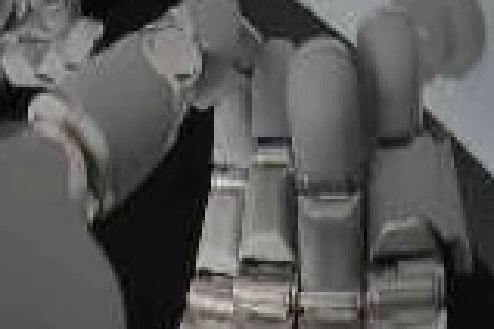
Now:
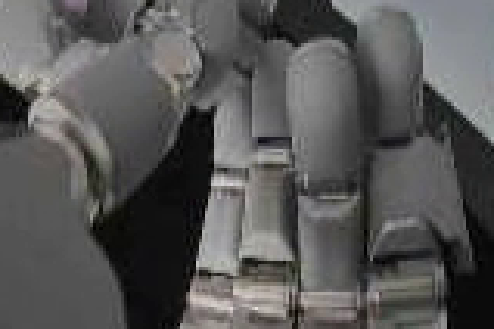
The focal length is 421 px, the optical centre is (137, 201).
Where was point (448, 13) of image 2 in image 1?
out of view
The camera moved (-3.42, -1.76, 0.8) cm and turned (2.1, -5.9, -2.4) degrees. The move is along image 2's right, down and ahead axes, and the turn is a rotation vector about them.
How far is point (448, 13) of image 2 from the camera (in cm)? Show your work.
Match in image 1: out of view, so can't triangulate
Depth ≈ 21.4 cm
